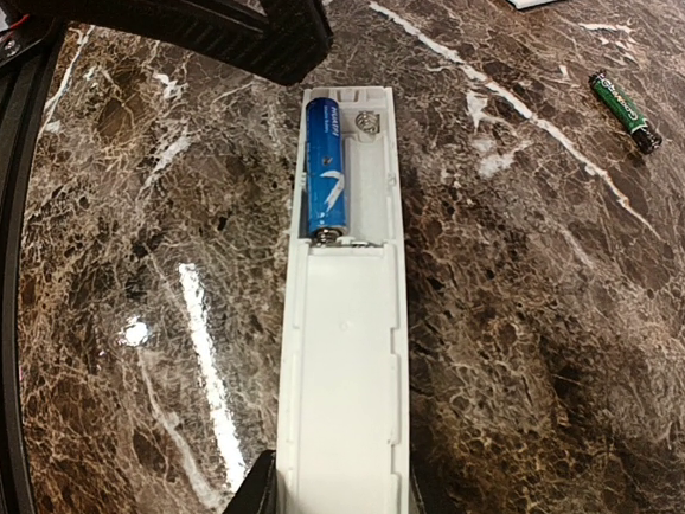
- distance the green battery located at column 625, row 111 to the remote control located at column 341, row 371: 0.152 m
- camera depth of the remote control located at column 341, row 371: 0.087 m
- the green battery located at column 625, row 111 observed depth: 0.133 m
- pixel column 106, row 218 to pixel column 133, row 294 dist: 0.038 m
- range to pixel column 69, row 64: 0.200 m
